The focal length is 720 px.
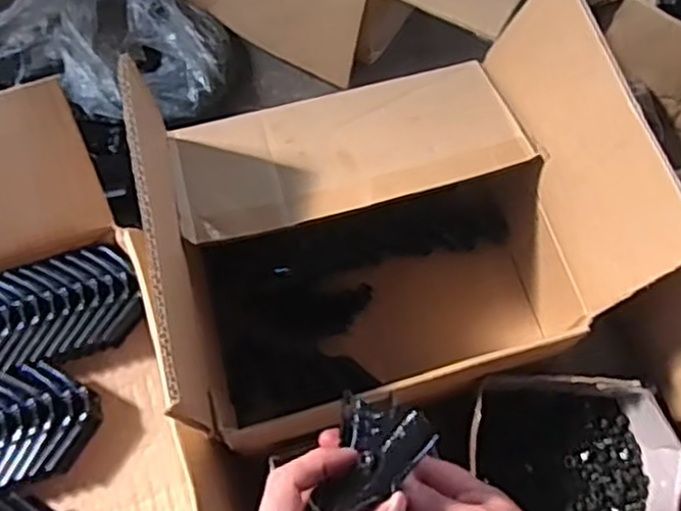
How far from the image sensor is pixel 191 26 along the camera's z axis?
818mm

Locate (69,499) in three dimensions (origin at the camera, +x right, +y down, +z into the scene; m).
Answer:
(-0.214, 0.189, 0.617)

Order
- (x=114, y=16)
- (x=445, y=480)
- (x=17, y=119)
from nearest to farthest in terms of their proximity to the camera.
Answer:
(x=445, y=480)
(x=17, y=119)
(x=114, y=16)

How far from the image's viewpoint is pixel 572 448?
2.235 ft

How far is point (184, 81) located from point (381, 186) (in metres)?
0.31

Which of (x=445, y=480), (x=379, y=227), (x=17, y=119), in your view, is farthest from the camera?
(x=379, y=227)

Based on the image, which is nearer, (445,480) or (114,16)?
(445,480)

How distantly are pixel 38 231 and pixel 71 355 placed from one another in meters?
0.11

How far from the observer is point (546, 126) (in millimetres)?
601

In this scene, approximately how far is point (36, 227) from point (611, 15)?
0.61 m

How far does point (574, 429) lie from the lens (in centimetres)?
68.3

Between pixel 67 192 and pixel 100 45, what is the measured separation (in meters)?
0.31

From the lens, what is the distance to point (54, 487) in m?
0.62

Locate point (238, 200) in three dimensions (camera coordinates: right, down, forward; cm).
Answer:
(-8.5, -4.9, 61.1)

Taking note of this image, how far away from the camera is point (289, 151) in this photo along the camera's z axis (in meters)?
0.64

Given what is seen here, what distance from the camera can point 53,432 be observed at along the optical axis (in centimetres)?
61.4

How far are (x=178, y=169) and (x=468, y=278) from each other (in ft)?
1.01

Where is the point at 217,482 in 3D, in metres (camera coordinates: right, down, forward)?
(-0.091, 0.167, 0.577)

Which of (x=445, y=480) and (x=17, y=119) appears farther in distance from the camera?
(x=17, y=119)

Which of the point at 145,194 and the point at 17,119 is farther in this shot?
the point at 17,119

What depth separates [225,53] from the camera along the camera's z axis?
0.83m

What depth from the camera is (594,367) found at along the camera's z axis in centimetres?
70.1

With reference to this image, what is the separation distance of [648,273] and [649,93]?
0.33 m
